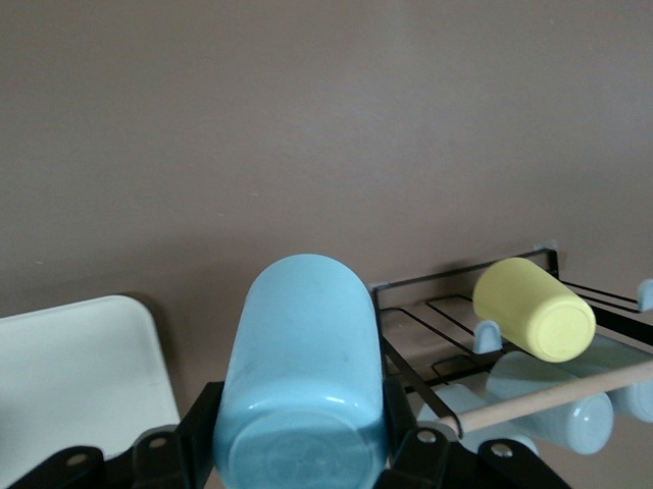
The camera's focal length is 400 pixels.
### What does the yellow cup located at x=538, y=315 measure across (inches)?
2.5 in

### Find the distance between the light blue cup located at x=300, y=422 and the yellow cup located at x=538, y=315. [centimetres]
24.9 cm

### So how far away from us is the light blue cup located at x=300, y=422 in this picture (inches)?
4.6 in

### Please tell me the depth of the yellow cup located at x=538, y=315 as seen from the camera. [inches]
11.9 in

